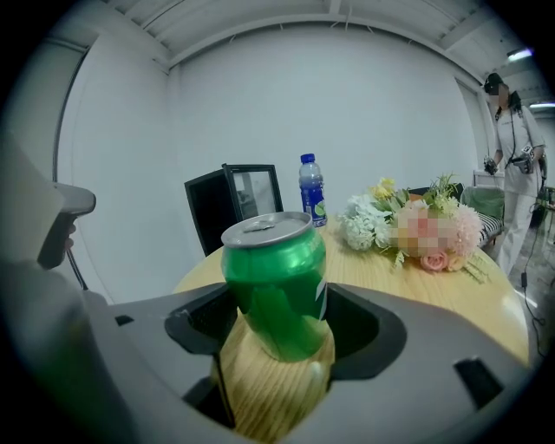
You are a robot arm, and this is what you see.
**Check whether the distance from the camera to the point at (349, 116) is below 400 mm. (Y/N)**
N

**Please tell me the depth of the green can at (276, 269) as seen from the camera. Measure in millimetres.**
About 58 mm

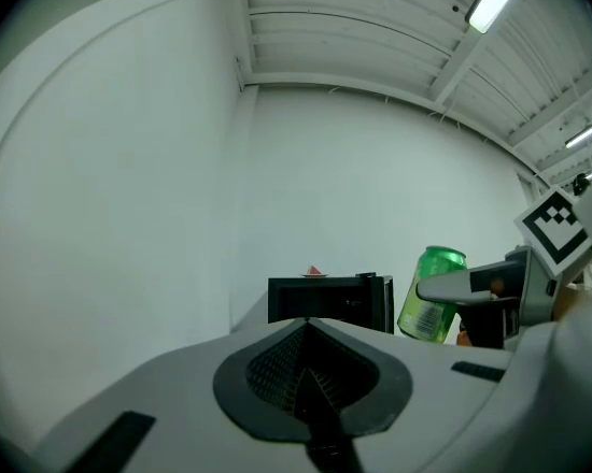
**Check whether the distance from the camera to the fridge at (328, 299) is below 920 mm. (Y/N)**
Y

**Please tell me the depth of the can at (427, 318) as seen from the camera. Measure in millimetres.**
About 133 mm

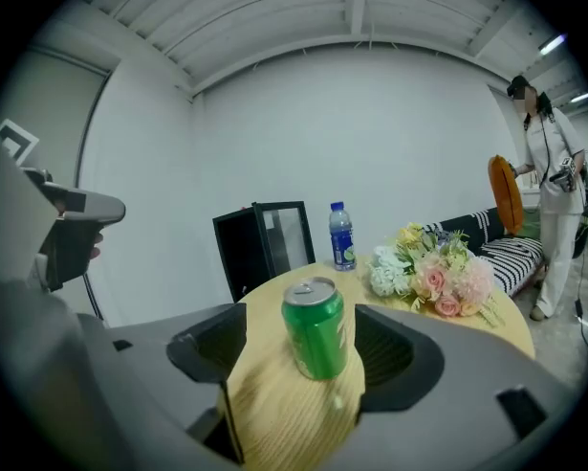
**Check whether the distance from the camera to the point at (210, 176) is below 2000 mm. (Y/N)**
Y

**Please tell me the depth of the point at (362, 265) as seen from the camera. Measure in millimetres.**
About 417 mm

